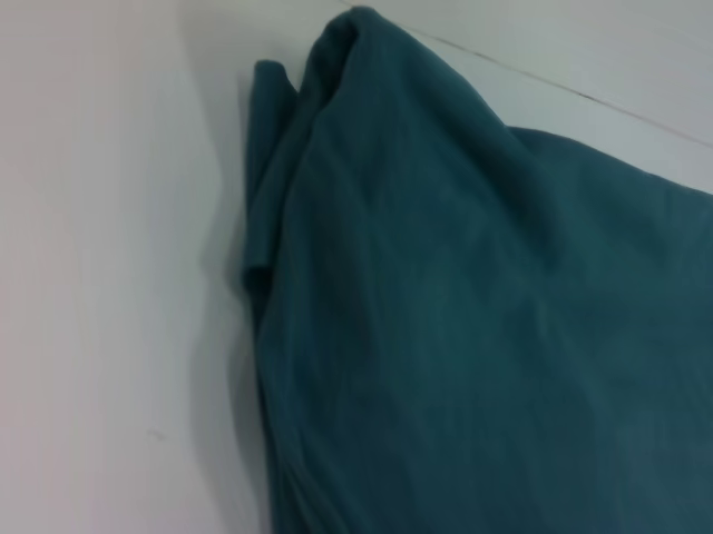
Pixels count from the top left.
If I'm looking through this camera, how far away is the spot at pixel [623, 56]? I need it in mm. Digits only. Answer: 591
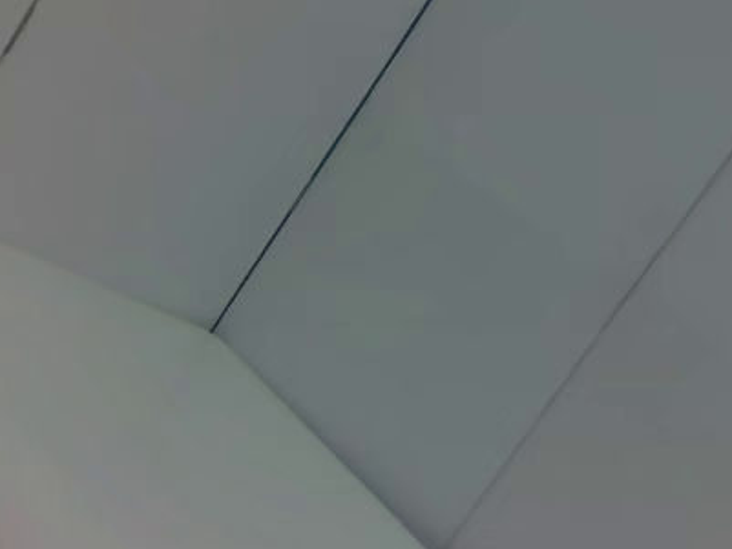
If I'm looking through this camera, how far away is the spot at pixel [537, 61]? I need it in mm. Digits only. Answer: 1116
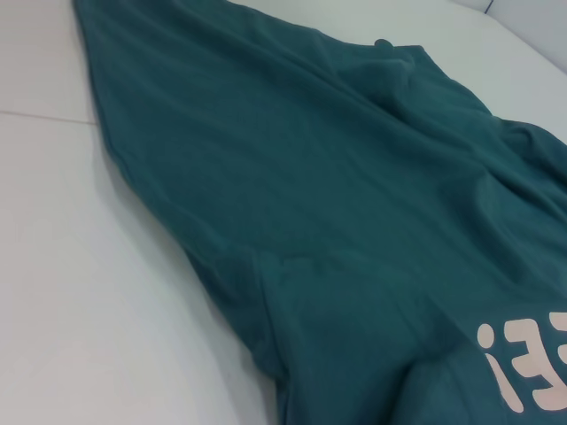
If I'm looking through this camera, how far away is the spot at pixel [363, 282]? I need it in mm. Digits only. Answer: 292
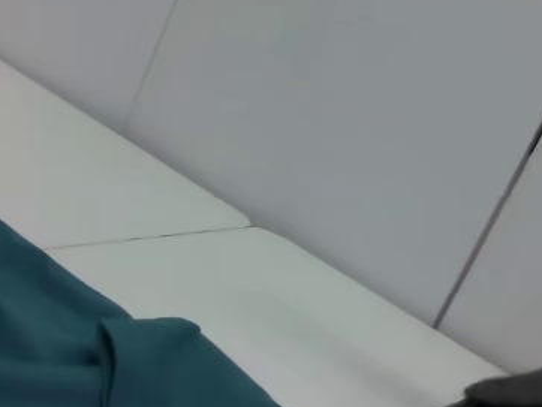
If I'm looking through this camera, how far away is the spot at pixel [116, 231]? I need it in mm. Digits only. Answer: 681
